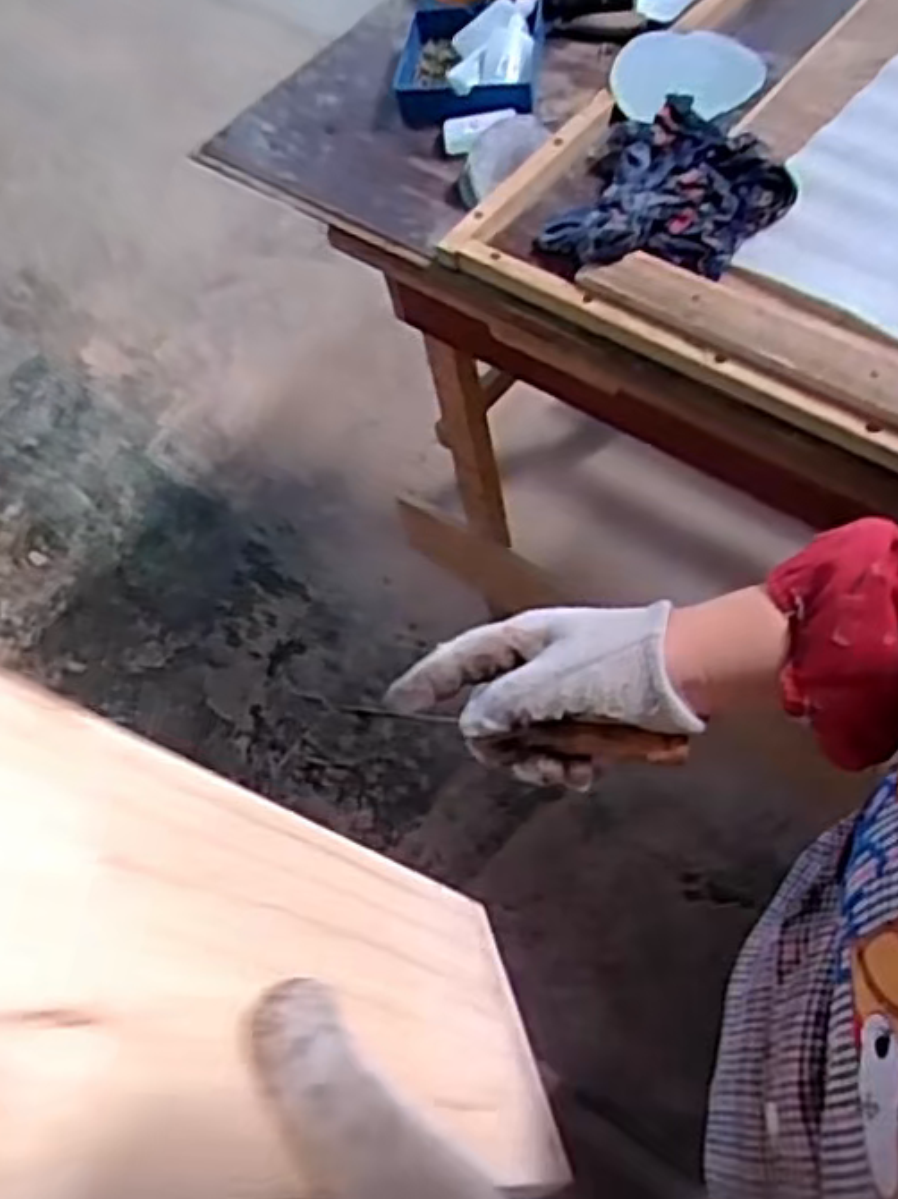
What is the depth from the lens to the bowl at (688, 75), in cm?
107.4
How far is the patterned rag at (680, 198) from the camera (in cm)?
97.5
